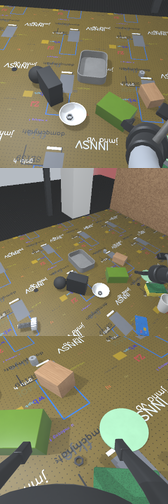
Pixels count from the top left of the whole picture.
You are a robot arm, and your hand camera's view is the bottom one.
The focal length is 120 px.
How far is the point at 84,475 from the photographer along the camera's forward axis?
218mm

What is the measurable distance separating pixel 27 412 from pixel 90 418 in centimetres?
12.8

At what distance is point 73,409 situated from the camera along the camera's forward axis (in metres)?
0.285

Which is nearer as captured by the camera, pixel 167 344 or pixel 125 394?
pixel 125 394

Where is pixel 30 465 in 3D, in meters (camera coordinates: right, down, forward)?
(-0.102, 0.087, 0.232)

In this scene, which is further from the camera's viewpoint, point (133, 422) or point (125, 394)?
point (125, 394)

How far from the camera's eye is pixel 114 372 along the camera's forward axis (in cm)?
33.2

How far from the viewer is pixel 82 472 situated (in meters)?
0.220

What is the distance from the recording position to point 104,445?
9.43 inches

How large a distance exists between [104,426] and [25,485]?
0.598 feet

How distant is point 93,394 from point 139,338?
0.273 m

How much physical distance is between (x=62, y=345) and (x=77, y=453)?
36.5 centimetres

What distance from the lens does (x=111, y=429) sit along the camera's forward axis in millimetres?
250

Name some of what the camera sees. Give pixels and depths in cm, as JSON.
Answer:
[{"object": "sponge", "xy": [119, 484], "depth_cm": 17.7}, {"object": "box", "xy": [13, 431], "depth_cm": 20.9}, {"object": "nut", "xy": [76, 459], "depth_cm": 22.4}, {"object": "block", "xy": [55, 378], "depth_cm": 27.8}, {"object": "gear", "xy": [33, 360], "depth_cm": 35.5}, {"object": "coaster", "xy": [124, 428], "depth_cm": 24.9}]

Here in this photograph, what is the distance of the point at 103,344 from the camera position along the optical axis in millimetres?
394

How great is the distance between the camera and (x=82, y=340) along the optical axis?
16.32 inches

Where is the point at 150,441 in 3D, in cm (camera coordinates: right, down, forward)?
(12.8, 4.1, 23.7)
